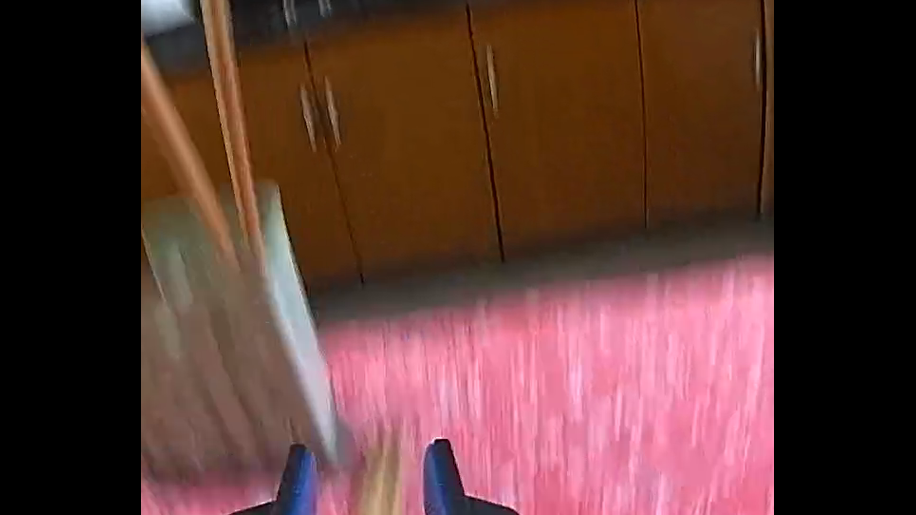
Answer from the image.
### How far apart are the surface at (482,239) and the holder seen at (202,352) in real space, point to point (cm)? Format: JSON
{"answer_cm": 133.1}

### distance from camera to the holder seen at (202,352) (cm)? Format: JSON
{"answer_cm": 24.8}

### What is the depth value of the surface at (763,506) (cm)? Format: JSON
{"answer_cm": 25.5}

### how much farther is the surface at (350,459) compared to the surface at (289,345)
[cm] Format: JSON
{"answer_cm": 6.3}

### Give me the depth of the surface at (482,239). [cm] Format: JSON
{"answer_cm": 156.3}

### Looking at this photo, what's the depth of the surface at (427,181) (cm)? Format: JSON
{"answer_cm": 145.5}

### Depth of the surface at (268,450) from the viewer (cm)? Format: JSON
{"answer_cm": 28.8}

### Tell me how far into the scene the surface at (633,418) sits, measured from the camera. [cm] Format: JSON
{"answer_cm": 32.4}

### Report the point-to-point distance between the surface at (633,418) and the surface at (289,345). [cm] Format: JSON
{"answer_cm": 20.0}

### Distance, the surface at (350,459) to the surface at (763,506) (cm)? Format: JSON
{"answer_cm": 23.3}

